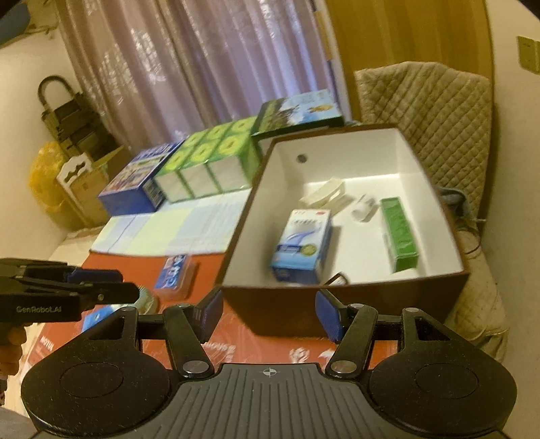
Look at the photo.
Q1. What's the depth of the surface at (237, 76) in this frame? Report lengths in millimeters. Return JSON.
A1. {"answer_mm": 1336}

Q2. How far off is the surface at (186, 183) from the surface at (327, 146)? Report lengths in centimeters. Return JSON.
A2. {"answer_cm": 35.2}

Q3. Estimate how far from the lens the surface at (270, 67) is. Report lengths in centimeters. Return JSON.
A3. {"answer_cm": 124.7}

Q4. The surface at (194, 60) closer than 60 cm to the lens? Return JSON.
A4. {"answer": false}

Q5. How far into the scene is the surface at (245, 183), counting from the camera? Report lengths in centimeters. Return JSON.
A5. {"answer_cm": 58.1}

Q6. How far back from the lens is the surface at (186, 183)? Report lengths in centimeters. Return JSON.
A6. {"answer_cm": 60.0}

